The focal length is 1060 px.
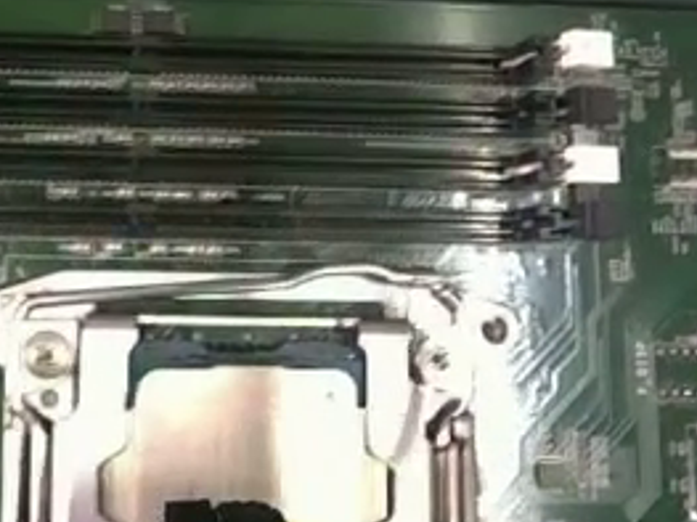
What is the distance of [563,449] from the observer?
8.16 inches

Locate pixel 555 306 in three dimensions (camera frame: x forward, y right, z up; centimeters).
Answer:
(20.8, 3.7, -0.8)

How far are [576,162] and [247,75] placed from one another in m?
0.06

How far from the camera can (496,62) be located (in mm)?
204

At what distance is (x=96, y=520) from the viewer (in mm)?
178

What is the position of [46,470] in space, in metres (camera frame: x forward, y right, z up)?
(0.178, -0.051, -0.036)

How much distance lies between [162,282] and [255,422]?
29mm

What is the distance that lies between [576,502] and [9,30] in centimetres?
13.5

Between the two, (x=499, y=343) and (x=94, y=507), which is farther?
(x=499, y=343)

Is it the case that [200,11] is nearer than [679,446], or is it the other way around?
[200,11]

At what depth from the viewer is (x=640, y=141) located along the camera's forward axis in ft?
0.70

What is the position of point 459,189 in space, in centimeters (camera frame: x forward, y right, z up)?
(20.2, 2.0, 1.4)

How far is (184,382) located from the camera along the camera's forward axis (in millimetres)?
182

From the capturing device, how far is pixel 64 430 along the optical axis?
178mm

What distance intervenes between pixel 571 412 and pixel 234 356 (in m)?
0.06

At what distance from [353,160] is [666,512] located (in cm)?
8.6

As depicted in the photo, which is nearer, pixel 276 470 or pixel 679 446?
pixel 276 470

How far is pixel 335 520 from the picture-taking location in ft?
0.62

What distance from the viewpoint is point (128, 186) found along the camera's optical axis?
18.7 cm

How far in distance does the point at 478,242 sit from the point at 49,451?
87mm

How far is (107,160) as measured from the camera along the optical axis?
18.6 centimetres
